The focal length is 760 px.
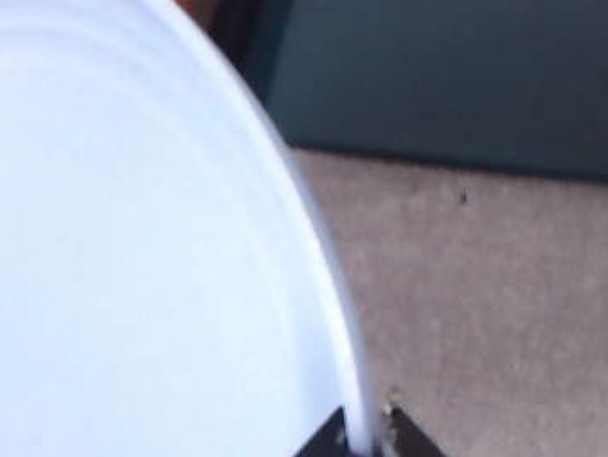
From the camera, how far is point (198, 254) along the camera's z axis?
149 millimetres

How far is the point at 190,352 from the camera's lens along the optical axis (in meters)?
0.154

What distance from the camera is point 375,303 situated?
1.148 feet

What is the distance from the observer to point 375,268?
0.356 meters

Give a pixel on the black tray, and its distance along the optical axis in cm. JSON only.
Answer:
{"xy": [507, 19], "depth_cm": 37.0}

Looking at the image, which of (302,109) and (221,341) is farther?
(302,109)

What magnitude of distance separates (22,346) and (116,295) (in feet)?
0.107

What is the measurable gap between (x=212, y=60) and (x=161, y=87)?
0.034m

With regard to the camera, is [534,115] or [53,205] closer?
[53,205]

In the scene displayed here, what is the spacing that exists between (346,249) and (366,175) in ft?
0.127

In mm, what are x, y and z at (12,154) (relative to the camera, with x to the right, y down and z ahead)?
(-62, -15, 171)

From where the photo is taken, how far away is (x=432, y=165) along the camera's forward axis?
0.361 metres

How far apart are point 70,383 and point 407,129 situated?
0.236 meters

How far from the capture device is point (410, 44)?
15.22 inches

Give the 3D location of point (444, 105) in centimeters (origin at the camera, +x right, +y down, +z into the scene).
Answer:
(6.8, -5.9, 36.7)

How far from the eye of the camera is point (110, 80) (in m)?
0.152

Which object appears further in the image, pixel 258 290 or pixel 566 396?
pixel 566 396

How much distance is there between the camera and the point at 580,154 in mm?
332
